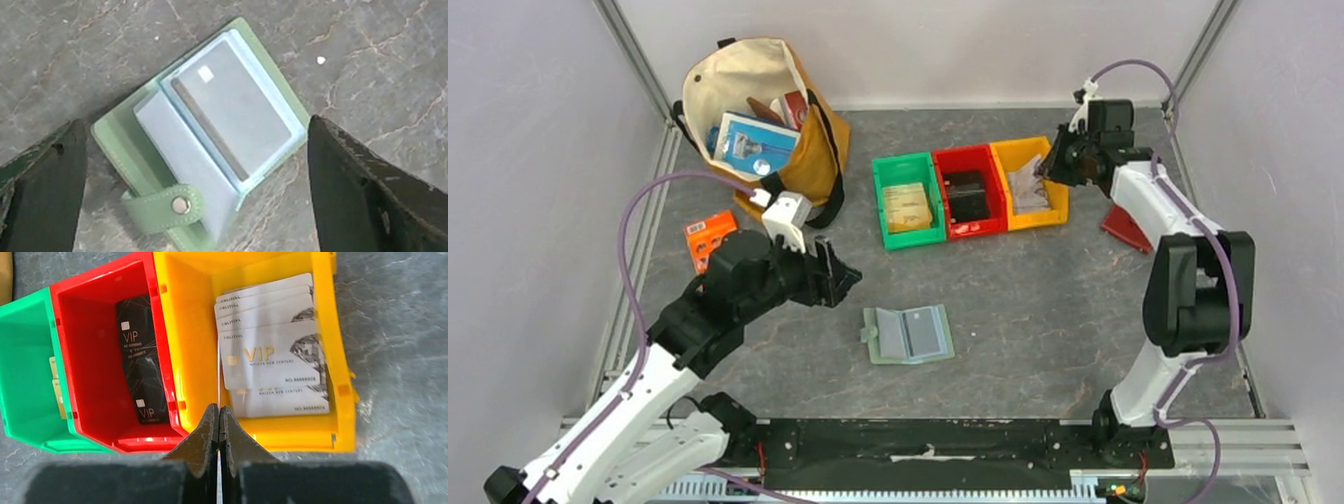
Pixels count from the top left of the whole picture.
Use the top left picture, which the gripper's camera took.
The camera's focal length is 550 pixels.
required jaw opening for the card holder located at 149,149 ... 10.2 cm
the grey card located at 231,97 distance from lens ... 38.1 cm
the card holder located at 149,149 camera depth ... 33.8 cm
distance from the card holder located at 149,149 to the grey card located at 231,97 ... 7.4 cm
